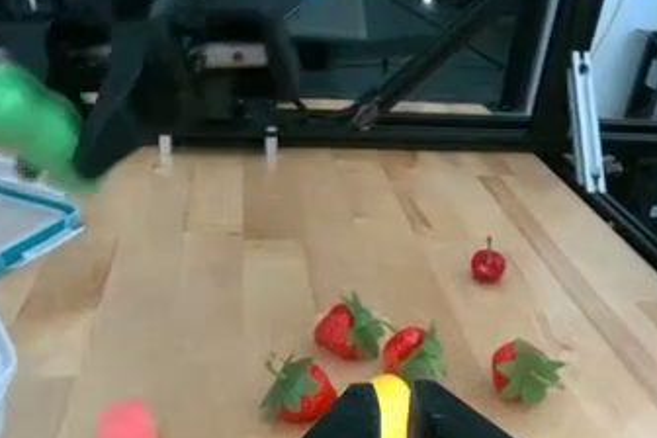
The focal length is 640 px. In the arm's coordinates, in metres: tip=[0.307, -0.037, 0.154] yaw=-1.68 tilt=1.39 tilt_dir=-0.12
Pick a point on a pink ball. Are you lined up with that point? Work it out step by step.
Pink ball: at (128, 425)
Going straight down, the gripper lands: below the image
Offset right in the image ~ -0.098 m
Offset up in the image ~ 0.137 m
Image right, in the arm's axes = (cos(yaw), sin(yaw)) = (cos(-1.68), sin(-1.68)) = (-0.109, -0.994)
Image up, in the arm's axes = (-sin(yaw), cos(yaw)) = (0.994, -0.109)
Move = offset right * image right + offset up * image up = -0.098 * (-0.109, -0.994) + 0.137 * (0.994, -0.109) = (0.147, 0.082) m
Target = tip + move = (0.307, -0.037) + (0.147, 0.082) = (0.454, 0.045) m
Length of the move = sqrt(0.147**2 + 0.082**2) = 0.168 m
Lined up (within 0.02 m)? 0.168 >= 0.02, so no
